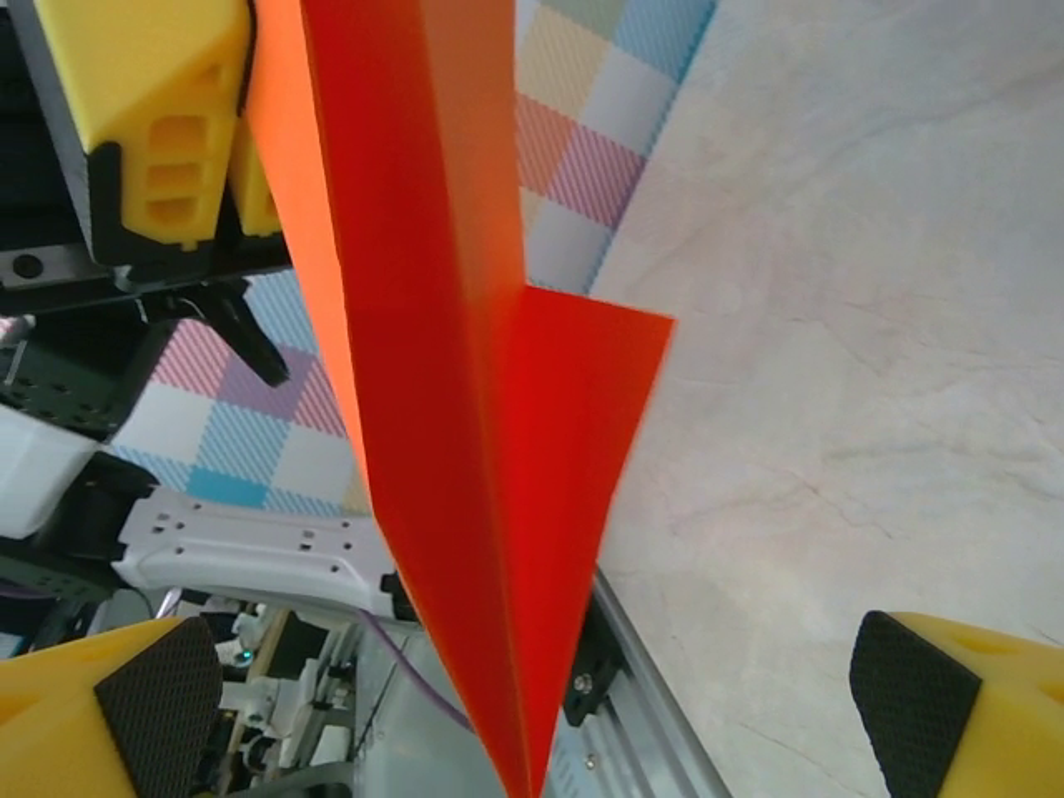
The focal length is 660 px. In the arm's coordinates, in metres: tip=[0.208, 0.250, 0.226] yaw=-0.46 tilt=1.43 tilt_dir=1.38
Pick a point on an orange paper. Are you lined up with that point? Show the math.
Orange paper: at (411, 278)
Where the gripper would land if it went straight down: right of the picture
Offset right in the picture ≈ 0.027 m (measured in the arm's xy plane; from this camera angle, the point appears left of the landing spot)
Offset up in the picture ≈ 0.034 m
Picture right, in the arm's axes = (cos(yaw), sin(yaw)) = (cos(-0.46), sin(-0.46)) = (0.896, -0.444)
Picture up, in the arm's axes = (-sin(yaw), cos(yaw)) = (0.444, 0.896)
Move = offset right × picture right + offset up × picture up = 0.027 × (0.896, -0.444) + 0.034 × (0.444, 0.896) = (0.039, 0.018) m
Goal = tip + move = (0.208, 0.250) + (0.039, 0.018) = (0.247, 0.268) m
Length of the move = √(0.039² + 0.018²) = 0.043 m
Lined up (within 0.02 m)? 0.043 ≥ 0.02, so no
